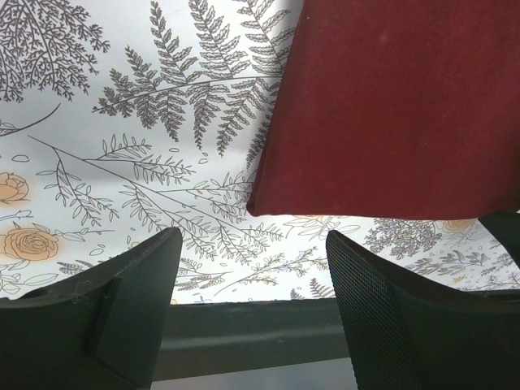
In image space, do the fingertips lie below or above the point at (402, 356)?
In the 2D image, the fingertips are above the point at (402, 356).
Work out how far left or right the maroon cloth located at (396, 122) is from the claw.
The left-right offset of the maroon cloth with respect to the end effector is 7.9cm to the right.
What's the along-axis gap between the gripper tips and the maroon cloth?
Depth-wise, along the approach, the maroon cloth lies in front of the fingers by 6.1cm.
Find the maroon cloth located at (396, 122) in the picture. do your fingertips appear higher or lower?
The fingertips are lower in the picture.
